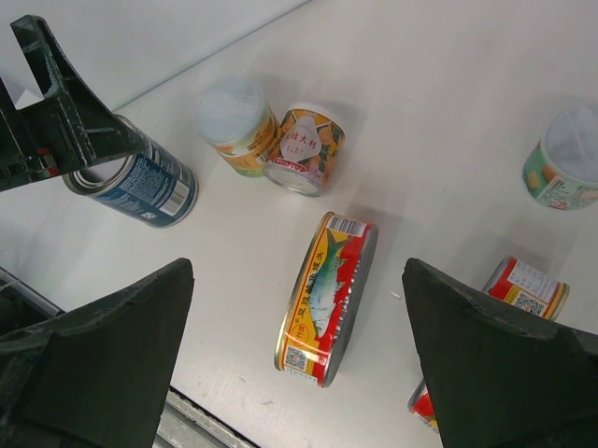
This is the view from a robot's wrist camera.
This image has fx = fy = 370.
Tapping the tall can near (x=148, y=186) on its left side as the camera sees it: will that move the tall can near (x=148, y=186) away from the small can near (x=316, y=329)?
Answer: No
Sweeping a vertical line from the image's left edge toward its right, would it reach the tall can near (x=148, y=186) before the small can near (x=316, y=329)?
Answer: Yes
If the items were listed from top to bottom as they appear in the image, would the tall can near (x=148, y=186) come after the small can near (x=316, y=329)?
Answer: No
